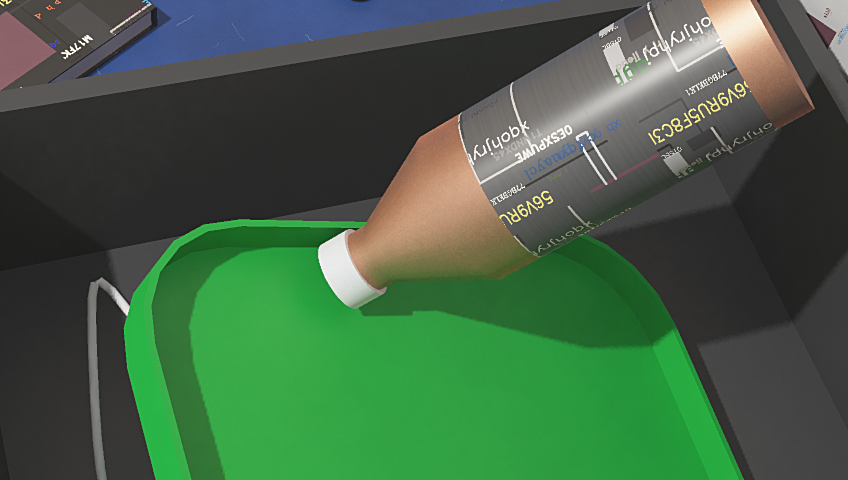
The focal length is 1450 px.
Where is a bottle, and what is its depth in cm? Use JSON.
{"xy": [573, 146], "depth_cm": 53.0}
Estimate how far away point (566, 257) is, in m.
0.69
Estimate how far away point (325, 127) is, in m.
0.67
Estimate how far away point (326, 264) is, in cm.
58.3
